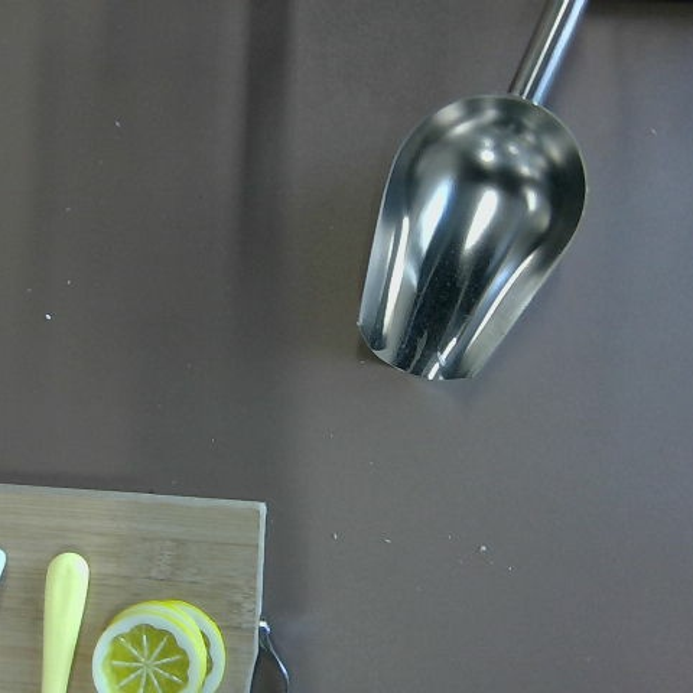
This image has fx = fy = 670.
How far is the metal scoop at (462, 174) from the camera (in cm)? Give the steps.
Real size: about 9.5 cm
Edges: (397, 153), (580, 214)
Size in pixels = sqrt((580 - 397)^2 + (214 - 153)^2) = 193 px
Depth = focal length * real size / size in pixels = 670 * 9.5 / 193 = 33.0 cm
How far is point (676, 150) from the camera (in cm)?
36.5
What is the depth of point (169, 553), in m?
0.36
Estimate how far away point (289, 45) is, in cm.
38.3
